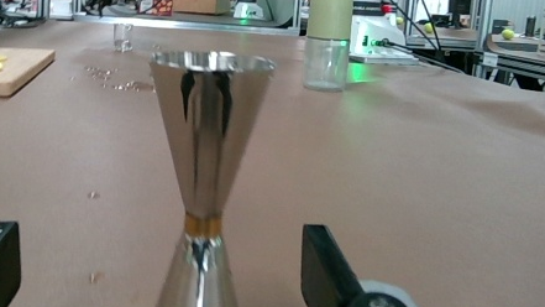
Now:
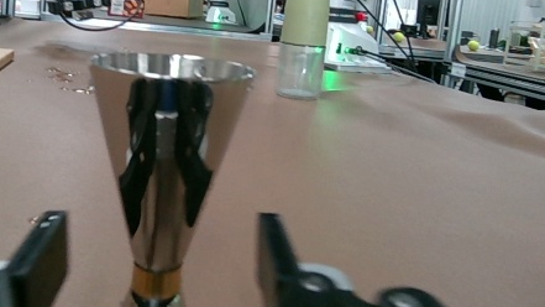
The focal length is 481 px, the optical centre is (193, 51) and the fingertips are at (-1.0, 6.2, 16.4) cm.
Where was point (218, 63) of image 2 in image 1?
[246, 58]
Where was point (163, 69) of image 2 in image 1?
[204, 64]
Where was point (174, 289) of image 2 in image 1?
[217, 233]
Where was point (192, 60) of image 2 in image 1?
[225, 56]
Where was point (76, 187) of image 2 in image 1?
[124, 170]
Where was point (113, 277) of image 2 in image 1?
[161, 239]
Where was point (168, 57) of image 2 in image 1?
[207, 54]
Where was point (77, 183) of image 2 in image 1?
[124, 167]
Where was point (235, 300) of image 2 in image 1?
[267, 257]
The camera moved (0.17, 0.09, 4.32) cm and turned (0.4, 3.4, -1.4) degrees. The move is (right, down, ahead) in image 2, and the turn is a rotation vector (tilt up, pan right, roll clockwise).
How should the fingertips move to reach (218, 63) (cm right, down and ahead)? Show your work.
Match in image 1: (246, 58)
Lens distortion: small
Without the rotation = (246, 58) rotated by (-0.4, -3.4, 1.4) degrees = (217, 62)
Shift in x = 217 - 218 = -1 px, too small to triangulate
Depth by eye: about 15.3 cm
Right of the camera = (x - centre x) * depth / focal length = (218 - 193) * 15.3 / 481 = 0.8 cm
Down from the camera = (y - centre y) * depth / focal length = (63 - 51) * 15.3 / 481 = 0.4 cm
Offset = (right, down, depth) - fingertips = (0.8, 0.4, 15.3) - (-1.0, 6.2, 16.4) = (1.8, -5.8, -1.1) cm
If I closed now, would that point be between the fingertips? no
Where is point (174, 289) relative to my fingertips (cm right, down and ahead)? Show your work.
Match in image 1: (217, 233)
Lens distortion: small
Without the rotation = (217, 233) rotated by (-0.4, -3.4, 1.4) degrees = (184, 237)
Shift in y = 237 - 289 = -52 px
Pixels from centre = 237 - 51 = 186 px
Depth = (focal length * move down - pixels from centre * move ahead) / shift = (481 * 0.09 - 186 * 4.32) / (-52) = (43.29 - 803.52) / (-52) = -760.23 / (-52) = 14.6 cm
Right of the camera = (x - centre x) * depth / focal length = (174 - 193) * 14.6 / 481 = -0.6 cm
Down from the camera = (y - centre y) * depth / focal length = (289 - 51) * 14.6 / 481 = 7.2 cm
Offset = (right, down, depth) - fingertips = (-0.6, 7.2, 14.6) - (-1.0, 6.2, 16.4) = (0.4, 1.0, -1.8) cm
If I closed now, would that point be between the fingertips? yes
